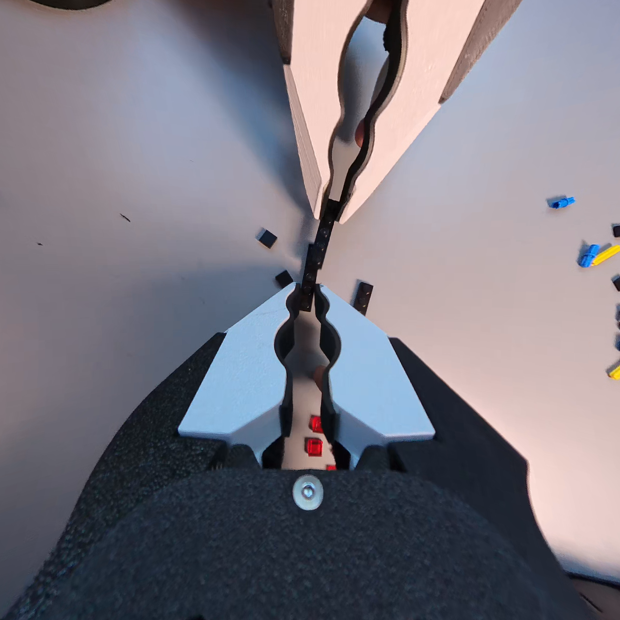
**depth of the point at <335, 195>**
Approximately 0.16 metres.

**What's the length of the vector from the point at <235, 157> to the point at <335, 195>?**
About 0.06 metres apart.

**Please report the distance between the lens and the point at <588, 396>.**
The depth is 0.17 metres.

**Does the point at <105, 418> appear closer to the camera than the point at <503, 480> in this picture?**
No.

**Is the point at <51, 108> further away from the camera than the point at <351, 394>?**
Yes.

**Distance of the point at <235, 157> from the lens?**
It's 0.16 metres away.

**Estimate how far the point at <105, 418> lies from the point at <51, 108> in the physical scene.**
I'd say 0.18 metres.

**How much distance lies between the point at <351, 394> and the point at <588, 396>, point to point?**
My estimate is 0.20 metres.

